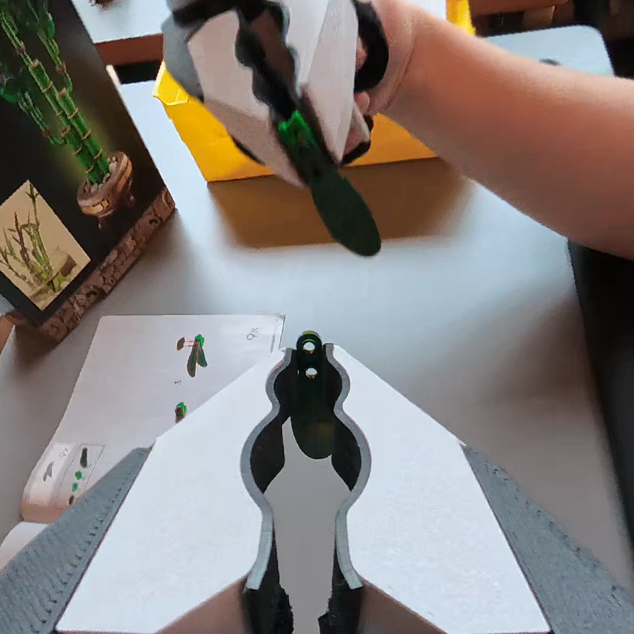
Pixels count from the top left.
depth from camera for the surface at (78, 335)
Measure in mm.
462mm
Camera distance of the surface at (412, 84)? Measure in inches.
12in
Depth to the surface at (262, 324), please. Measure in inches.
17in
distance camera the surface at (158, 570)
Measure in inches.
3in
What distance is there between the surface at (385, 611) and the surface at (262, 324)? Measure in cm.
38cm
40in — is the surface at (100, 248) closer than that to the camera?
yes
